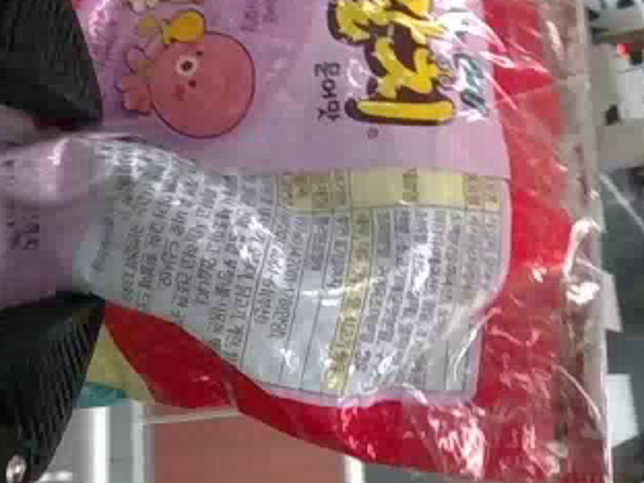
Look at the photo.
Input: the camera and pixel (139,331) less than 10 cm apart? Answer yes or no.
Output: no
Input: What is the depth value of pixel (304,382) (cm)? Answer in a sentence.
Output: From the viewpoint of this photo, pixel (304,382) is 14.3 cm away.
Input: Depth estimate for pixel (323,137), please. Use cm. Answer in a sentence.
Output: From where the picture was taken, pixel (323,137) is about 14.8 cm away.
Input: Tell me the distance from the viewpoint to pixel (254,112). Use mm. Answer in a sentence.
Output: The z-distance from the camera to pixel (254,112) is 150 mm.
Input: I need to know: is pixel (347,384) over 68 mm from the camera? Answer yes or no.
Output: yes
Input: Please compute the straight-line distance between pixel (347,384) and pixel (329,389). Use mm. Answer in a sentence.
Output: A straight line from pixel (347,384) to pixel (329,389) would be 3 mm long.
